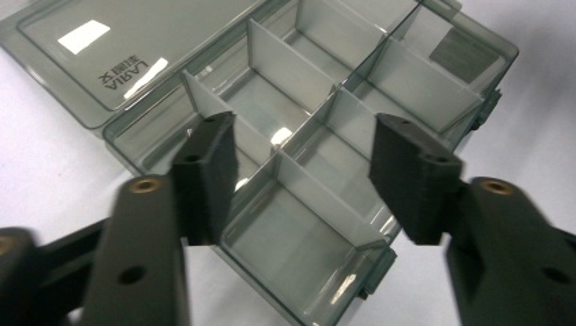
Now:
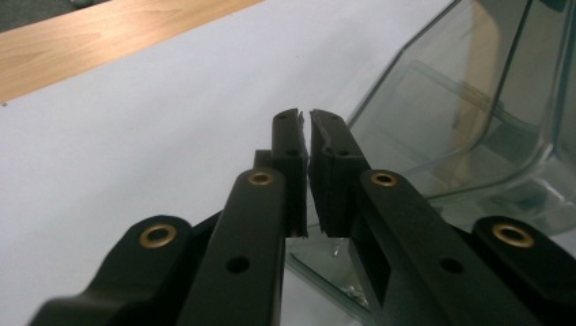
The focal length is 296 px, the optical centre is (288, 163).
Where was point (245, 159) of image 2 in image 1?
hidden
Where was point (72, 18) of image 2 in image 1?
out of view
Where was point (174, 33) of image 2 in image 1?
out of view
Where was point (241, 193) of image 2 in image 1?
on the gripper
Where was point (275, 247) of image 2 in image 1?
on the gripper
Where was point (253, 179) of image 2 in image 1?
on the gripper
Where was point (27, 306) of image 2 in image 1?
out of view
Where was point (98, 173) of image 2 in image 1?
out of view
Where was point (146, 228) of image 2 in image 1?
on the gripper
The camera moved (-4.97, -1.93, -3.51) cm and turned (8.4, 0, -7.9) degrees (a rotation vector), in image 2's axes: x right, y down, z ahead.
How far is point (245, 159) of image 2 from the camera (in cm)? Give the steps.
In image 1: hidden, so can't triangulate
Depth: about 22.3 cm
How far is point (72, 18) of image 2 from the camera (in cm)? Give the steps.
In image 1: out of view, so can't triangulate
Depth: about 28.4 cm
